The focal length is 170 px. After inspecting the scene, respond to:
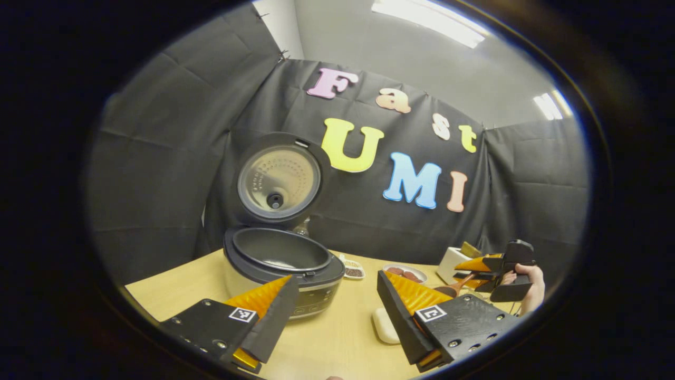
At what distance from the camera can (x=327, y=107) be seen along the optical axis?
2.972 ft

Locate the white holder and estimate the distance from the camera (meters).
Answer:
(452, 263), 0.575 meters

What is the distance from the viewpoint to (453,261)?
573 millimetres

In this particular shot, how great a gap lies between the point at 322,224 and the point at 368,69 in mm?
1488

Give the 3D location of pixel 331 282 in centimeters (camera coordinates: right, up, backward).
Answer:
(-0.9, -17.8, -26.0)

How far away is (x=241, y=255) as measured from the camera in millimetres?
228

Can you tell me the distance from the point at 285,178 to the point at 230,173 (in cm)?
55.5

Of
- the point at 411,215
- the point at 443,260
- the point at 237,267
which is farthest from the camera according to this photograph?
the point at 411,215

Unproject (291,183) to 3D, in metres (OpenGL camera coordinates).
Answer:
(-0.119, 0.028, -0.431)

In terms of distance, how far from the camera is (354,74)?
0.970 meters

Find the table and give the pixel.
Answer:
[343,338]

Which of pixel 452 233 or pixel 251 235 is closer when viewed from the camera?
pixel 251 235

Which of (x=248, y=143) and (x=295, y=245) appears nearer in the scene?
(x=295, y=245)

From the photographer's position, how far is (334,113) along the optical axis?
0.909 metres

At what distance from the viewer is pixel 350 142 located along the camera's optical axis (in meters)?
0.910

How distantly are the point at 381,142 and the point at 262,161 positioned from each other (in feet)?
2.509

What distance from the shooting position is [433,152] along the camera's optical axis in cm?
95.7

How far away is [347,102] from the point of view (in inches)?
36.60

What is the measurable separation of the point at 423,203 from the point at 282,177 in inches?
33.71
